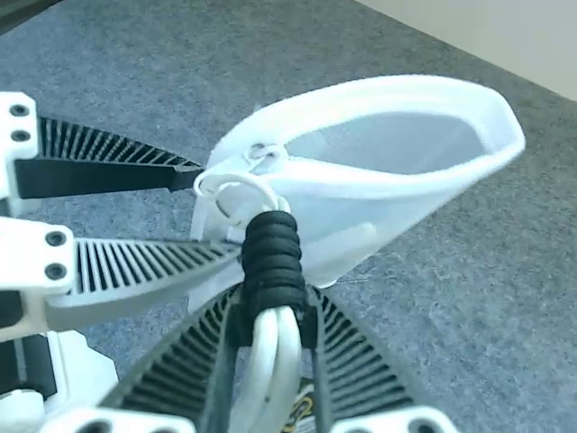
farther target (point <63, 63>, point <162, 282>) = point <63, 63>
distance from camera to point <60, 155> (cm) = 14
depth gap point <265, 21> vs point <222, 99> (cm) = 7
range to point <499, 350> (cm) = 31
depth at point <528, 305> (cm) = 32
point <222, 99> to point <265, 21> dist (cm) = 15
